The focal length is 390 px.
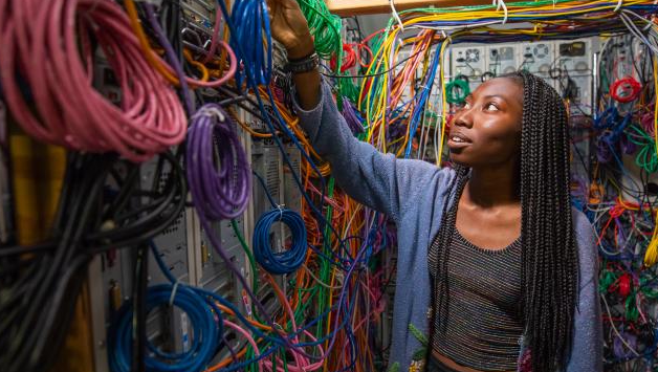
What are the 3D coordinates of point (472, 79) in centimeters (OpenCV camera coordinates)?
(104, -78, 285)

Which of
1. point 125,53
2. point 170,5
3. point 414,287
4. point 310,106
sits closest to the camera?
point 125,53

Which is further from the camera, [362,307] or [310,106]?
[362,307]

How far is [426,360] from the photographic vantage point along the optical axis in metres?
1.27

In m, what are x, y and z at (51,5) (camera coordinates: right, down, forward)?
(-0.28, -0.18, 0.37)

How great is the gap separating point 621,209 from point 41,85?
320 centimetres

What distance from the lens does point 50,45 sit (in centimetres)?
36

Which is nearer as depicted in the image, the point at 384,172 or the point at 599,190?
the point at 384,172

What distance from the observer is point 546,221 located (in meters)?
1.15

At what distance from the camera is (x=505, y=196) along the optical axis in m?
1.26

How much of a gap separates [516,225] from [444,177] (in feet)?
0.86

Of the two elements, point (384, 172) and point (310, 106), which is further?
point (384, 172)

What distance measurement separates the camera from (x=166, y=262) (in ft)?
2.55

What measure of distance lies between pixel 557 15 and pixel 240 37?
1.37m

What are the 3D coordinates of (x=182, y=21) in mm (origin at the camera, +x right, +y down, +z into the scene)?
(-282, -317, 727)

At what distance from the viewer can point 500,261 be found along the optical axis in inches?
45.3

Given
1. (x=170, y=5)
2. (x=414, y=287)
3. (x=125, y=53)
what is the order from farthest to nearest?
(x=414, y=287) → (x=170, y=5) → (x=125, y=53)

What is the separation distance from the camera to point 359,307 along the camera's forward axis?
2.07m

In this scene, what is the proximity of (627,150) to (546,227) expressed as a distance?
204 centimetres

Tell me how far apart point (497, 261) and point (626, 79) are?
2.01 m

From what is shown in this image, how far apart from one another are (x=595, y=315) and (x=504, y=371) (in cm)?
30

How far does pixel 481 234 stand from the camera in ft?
4.01

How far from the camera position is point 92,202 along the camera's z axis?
0.47m
